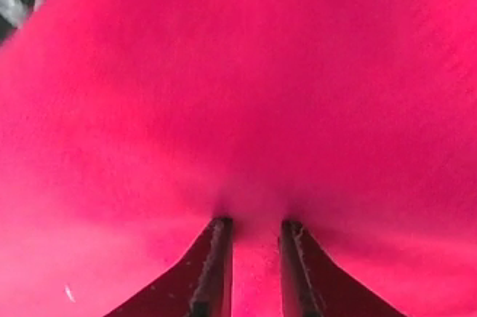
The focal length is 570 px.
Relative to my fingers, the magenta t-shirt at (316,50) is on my right.
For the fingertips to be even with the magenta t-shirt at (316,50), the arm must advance 13 mm.
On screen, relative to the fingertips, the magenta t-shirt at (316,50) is higher.
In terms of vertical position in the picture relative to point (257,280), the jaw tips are further up.
